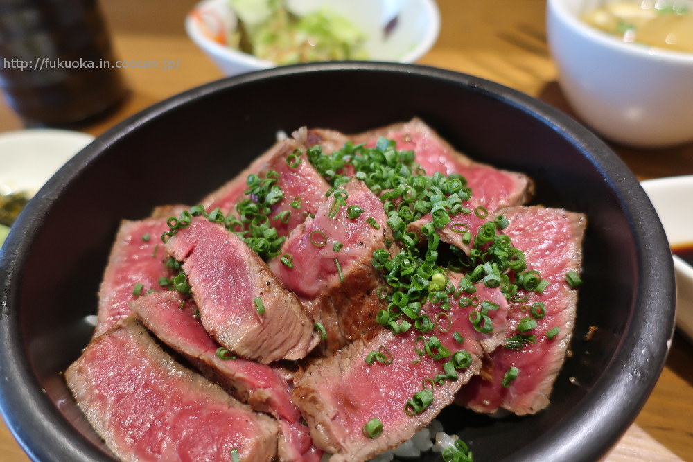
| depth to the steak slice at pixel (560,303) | 137 millimeters |
